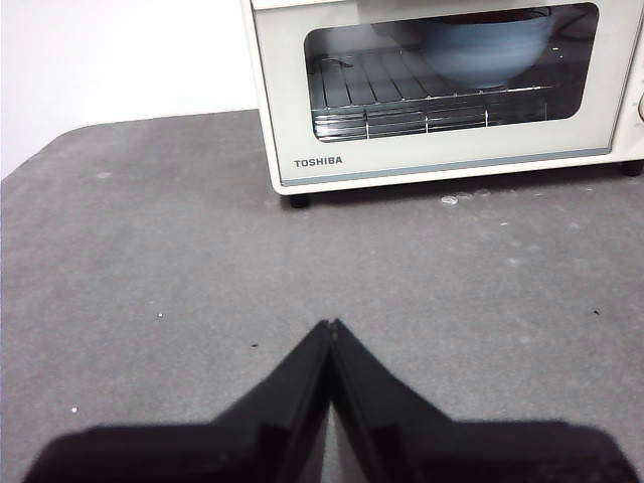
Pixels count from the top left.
Q1. Which is nearest the camera out of the spot at pixel (521,353) and the spot at pixel (88,112)?
A1. the spot at pixel (521,353)

Q2. Checking: how far is the spot at pixel (88,112) from the spot at pixel (462,258)?
A2. 67.9cm

Q3. How far is the spot at pixel (569,248) from where the picture was taken?
A3. 34.6cm

Q4. Depth estimate for the spot at pixel (191,284), please.
A4. 34.7cm

Q5. Find the depth of the spot at pixel (567,210).
A5. 39.0cm

Q6. Is the spot at pixel (462,258) nearer to the camera than the spot at pixel (409,432), or the other way round?
A6. the spot at pixel (409,432)

